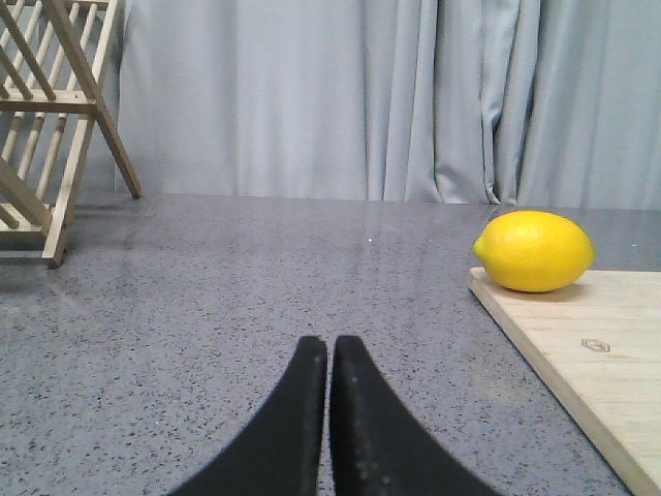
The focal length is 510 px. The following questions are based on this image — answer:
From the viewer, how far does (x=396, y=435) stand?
7.6 centimetres

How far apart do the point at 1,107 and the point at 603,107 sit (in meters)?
0.80

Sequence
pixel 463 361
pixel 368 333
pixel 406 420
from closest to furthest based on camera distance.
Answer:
pixel 406 420 < pixel 463 361 < pixel 368 333

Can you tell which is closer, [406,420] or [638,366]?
[406,420]

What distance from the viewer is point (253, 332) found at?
0.37 meters

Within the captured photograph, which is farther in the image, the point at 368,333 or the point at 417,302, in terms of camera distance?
the point at 417,302

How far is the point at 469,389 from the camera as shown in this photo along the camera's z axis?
1.021ft

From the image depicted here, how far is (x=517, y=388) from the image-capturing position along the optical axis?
12.37 inches

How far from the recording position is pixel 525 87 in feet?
2.39

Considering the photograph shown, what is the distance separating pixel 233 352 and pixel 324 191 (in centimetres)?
46.5

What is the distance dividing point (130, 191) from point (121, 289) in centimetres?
32.3

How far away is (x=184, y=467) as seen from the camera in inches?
9.48

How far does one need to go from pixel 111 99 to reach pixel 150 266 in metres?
0.35

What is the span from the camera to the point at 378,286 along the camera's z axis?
460mm

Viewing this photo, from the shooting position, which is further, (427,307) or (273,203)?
(273,203)

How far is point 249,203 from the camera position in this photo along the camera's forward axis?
2.410ft

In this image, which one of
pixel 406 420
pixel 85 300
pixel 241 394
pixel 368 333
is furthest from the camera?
pixel 85 300

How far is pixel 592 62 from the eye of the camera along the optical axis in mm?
768

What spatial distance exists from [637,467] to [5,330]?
0.39 metres

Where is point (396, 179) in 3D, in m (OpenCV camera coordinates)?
(0.099, -0.073, 0.776)

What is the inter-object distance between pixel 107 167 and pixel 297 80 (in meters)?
0.30

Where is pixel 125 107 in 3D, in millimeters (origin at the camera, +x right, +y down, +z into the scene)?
(-290, -168, 723)

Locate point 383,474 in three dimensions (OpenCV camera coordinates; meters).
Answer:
(0.007, 0.032, 0.066)
